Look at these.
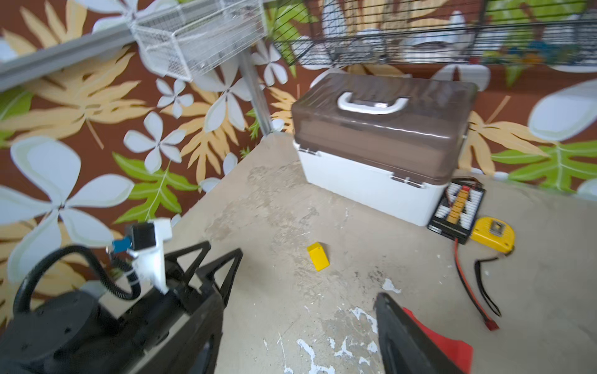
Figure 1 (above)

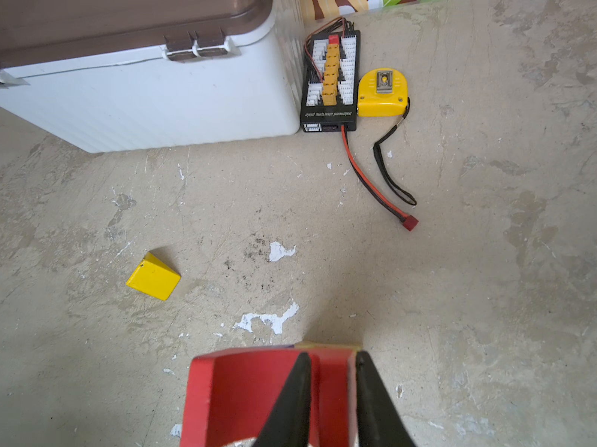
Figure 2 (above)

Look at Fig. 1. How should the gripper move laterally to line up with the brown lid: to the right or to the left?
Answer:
right
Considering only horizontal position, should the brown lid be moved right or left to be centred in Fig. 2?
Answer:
right
